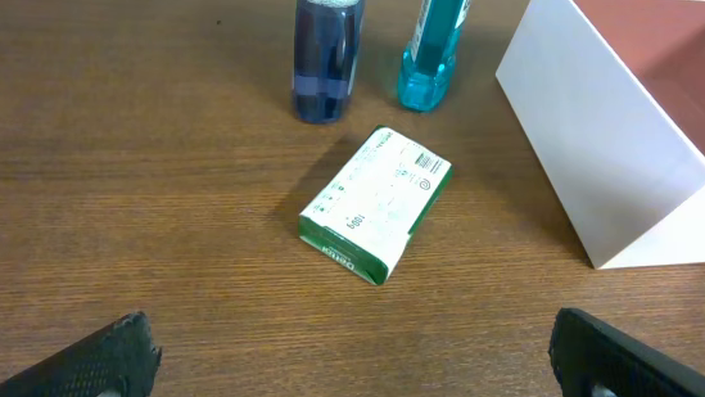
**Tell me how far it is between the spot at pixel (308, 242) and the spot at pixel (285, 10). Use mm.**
253 mm

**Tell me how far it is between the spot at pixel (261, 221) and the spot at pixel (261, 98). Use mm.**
110 mm

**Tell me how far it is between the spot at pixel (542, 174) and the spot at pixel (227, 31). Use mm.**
283 mm

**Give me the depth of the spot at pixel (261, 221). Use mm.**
Close to 249 mm.

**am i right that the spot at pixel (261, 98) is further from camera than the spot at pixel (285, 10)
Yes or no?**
No

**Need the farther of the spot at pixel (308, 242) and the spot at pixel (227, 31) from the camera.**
The spot at pixel (227, 31) is further away.

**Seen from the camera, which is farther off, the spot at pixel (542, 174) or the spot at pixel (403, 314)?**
The spot at pixel (542, 174) is farther.

